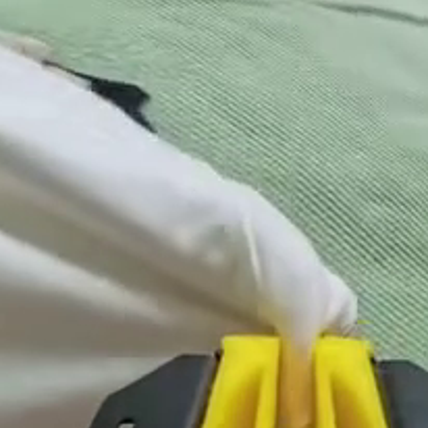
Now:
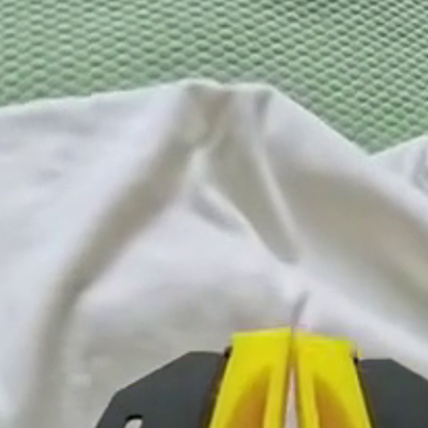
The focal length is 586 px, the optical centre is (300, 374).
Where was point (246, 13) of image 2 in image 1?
[423, 184]
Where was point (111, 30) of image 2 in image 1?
[349, 166]
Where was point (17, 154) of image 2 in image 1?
[296, 218]
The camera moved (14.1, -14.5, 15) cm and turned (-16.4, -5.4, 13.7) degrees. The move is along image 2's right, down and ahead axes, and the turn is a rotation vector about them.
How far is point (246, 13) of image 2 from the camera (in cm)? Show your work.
In image 1: (423, 184)
Lens distortion: too large to triangulate
Estimated depth ~ 32.9 cm
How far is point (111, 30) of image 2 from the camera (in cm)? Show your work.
In image 1: (349, 166)
Lens distortion: too large to triangulate
Estimated depth ~ 30.4 cm
